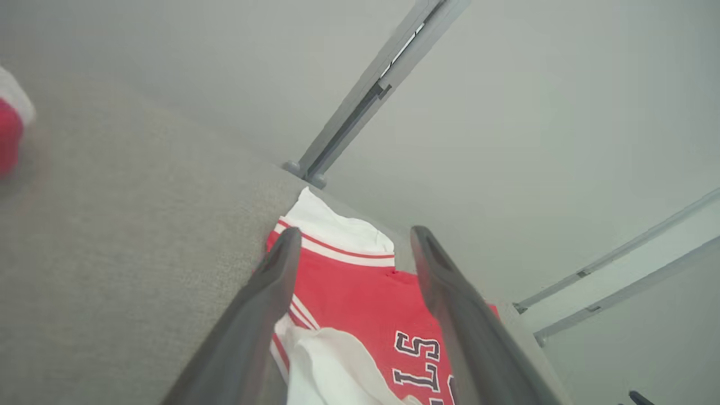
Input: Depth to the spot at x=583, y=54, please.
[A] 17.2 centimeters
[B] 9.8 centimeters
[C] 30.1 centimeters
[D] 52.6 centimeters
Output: D
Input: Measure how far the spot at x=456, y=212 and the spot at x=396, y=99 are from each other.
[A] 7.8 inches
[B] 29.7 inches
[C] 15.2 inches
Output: C
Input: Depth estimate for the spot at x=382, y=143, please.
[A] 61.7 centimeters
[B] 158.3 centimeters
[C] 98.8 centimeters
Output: A
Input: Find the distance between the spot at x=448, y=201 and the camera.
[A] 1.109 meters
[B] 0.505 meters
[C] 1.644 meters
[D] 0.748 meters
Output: D
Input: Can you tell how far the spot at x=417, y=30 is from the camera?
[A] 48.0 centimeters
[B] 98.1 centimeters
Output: A
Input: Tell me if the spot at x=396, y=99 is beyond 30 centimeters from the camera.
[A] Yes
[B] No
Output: A
